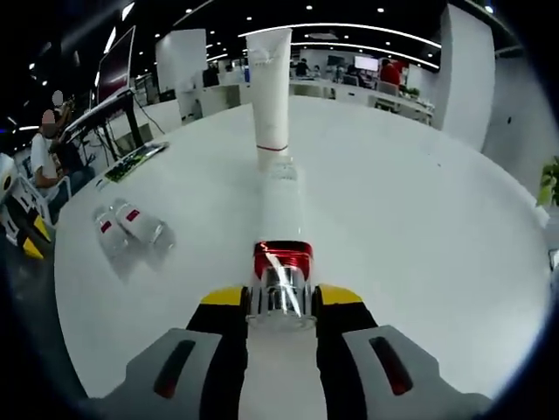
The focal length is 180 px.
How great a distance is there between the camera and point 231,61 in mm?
3933

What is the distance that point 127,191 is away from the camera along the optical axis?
228 mm

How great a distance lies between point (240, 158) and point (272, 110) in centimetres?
10.7

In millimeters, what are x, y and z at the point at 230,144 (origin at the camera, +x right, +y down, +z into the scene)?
(-97, -117, 328)

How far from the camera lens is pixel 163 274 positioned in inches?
5.02

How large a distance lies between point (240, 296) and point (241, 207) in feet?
0.376

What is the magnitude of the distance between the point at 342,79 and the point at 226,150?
13.498 feet

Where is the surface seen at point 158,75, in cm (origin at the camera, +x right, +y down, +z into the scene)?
(-302.6, -322.4, 292.8)

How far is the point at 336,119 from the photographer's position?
0.471 meters

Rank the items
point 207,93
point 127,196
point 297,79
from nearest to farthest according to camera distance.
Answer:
point 127,196, point 207,93, point 297,79

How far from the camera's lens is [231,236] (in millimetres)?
162

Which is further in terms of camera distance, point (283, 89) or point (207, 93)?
point (207, 93)

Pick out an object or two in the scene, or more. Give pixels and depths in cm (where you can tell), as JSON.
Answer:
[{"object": "red band", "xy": [281, 257]}, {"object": "upright white tube", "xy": [271, 87], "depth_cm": 17.5}]

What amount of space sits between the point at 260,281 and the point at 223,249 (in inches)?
2.71

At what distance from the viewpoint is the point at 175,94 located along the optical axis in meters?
3.070

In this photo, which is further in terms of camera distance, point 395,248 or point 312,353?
point 395,248

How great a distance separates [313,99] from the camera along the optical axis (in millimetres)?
791

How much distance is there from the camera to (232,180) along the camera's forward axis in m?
0.231
